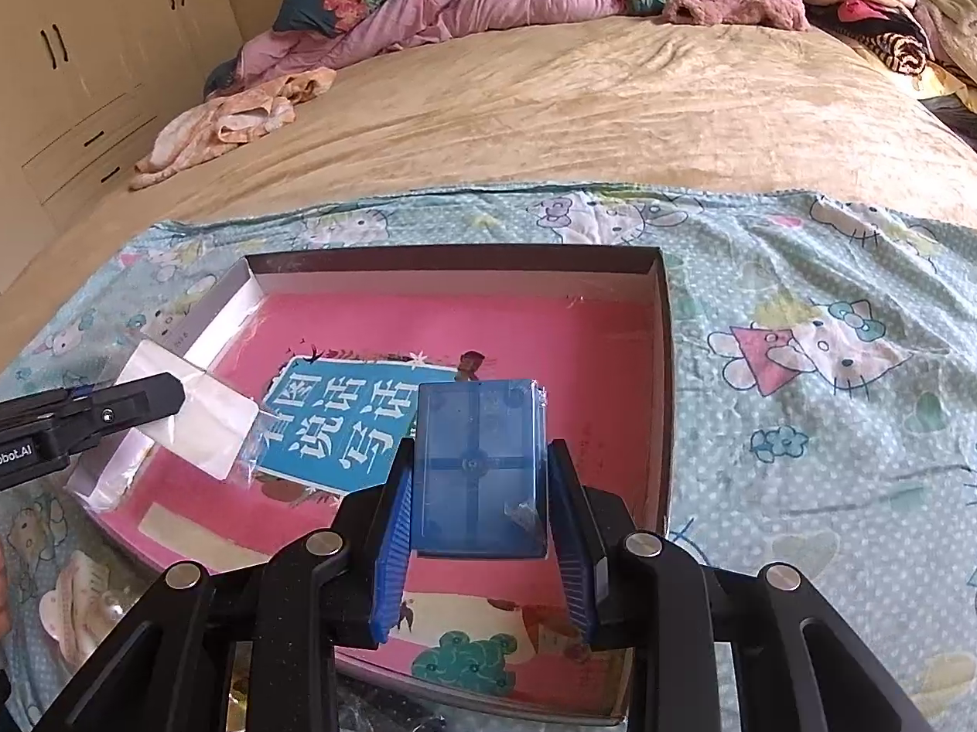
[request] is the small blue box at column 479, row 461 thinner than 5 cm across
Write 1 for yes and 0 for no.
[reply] 1
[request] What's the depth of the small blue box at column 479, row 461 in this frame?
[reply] 0.105 m
